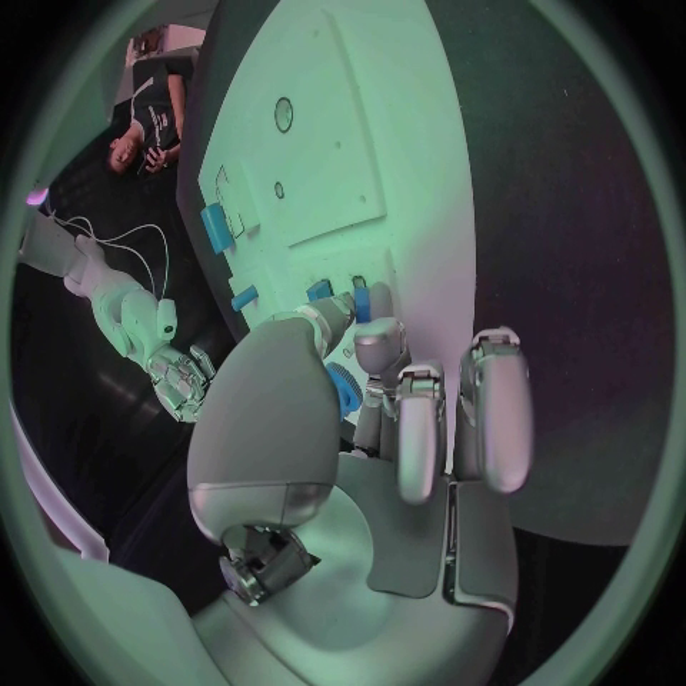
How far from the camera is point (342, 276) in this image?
14.7cm

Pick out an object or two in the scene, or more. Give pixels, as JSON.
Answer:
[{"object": "gear", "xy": [343, 390]}]

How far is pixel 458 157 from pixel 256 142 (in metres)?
0.165

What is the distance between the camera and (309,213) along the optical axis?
134mm

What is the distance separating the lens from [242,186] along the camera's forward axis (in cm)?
16.5

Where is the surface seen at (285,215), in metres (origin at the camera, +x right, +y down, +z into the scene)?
(-0.054, -0.090, 0.151)

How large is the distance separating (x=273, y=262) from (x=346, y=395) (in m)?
0.154

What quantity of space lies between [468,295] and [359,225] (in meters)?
0.080

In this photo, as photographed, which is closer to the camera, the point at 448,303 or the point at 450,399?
the point at 448,303

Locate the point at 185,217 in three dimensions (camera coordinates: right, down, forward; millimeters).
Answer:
(-503, -313, 428)

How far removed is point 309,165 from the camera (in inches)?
4.39

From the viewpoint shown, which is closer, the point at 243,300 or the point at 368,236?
the point at 368,236

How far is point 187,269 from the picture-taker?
84.7 cm

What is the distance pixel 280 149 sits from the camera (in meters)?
0.117

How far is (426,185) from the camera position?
0.086m

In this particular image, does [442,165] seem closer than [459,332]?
Yes

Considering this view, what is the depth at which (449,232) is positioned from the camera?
0.092 metres

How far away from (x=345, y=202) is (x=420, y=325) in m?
0.085
